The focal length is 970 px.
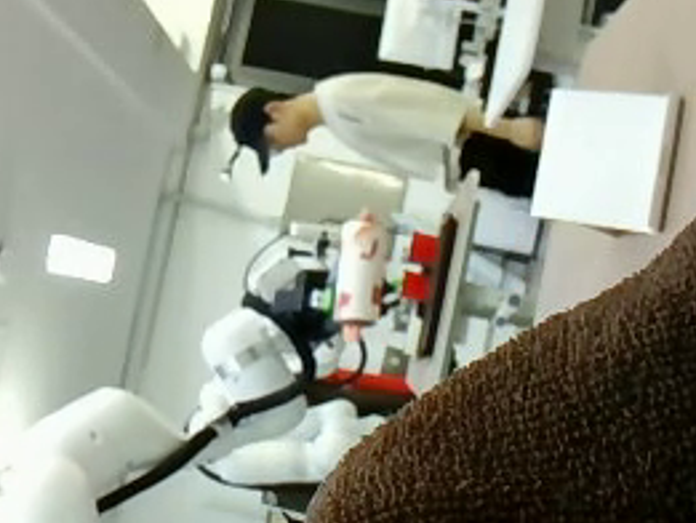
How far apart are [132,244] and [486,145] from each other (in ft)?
10.97

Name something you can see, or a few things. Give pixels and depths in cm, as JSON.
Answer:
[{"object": "cloth", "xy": [694, 462], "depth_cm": 11.4}]

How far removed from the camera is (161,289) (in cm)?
559.4

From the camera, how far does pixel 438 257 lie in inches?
101.25

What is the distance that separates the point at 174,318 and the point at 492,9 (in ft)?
8.22

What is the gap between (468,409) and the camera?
0.12 m

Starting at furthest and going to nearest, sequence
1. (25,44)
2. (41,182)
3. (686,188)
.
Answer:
1. (41,182)
2. (25,44)
3. (686,188)

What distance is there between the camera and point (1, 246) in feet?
12.15

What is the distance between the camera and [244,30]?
5.87 m

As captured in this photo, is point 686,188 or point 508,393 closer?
point 508,393

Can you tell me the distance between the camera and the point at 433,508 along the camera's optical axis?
0.390 feet

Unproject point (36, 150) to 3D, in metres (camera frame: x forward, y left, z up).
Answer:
(3.883, 1.284, 0.464)

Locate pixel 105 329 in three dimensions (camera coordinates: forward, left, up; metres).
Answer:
(5.196, 1.317, -0.367)

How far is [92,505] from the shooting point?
1058 millimetres

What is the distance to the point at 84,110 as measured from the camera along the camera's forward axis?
4.32 m

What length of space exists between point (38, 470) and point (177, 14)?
14.892ft

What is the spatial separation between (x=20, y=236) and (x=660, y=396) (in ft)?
13.13
